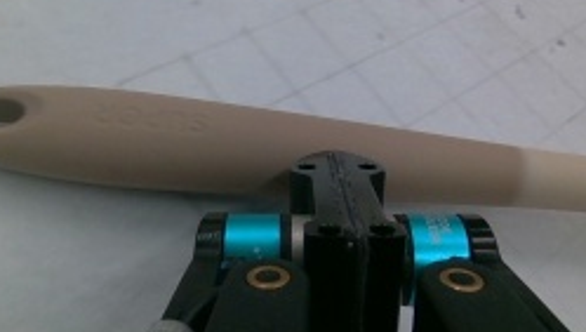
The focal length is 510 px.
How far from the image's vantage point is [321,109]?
13.5 centimetres

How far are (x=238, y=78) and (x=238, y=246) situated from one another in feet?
0.23

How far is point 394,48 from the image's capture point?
15.2 centimetres

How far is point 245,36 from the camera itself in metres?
0.14

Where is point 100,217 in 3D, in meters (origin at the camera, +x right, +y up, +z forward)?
(-0.041, -0.011, 0.109)

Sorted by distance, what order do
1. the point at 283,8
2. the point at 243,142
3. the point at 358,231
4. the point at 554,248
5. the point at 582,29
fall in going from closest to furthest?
the point at 358,231 → the point at 243,142 → the point at 554,248 → the point at 283,8 → the point at 582,29

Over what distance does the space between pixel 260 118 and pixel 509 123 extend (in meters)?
0.08

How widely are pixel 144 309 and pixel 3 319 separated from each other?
1.03 inches

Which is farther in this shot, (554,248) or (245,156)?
(554,248)

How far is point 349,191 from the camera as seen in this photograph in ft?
0.27

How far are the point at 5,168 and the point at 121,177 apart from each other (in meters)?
0.03

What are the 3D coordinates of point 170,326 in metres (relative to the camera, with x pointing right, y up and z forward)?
(-0.015, -0.020, 0.064)

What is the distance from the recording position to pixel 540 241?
0.13m

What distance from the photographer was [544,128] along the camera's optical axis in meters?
0.15

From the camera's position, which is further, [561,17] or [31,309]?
[561,17]

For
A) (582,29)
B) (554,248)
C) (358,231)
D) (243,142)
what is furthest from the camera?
(582,29)

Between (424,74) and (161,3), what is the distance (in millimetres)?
78

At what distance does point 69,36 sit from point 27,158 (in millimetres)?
43

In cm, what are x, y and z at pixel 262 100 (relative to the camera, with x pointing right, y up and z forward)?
(-0.8, 1.7, 13.3)

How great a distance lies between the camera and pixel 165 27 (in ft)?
0.46

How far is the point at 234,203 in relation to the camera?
104 millimetres

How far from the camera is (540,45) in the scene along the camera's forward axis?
165 mm
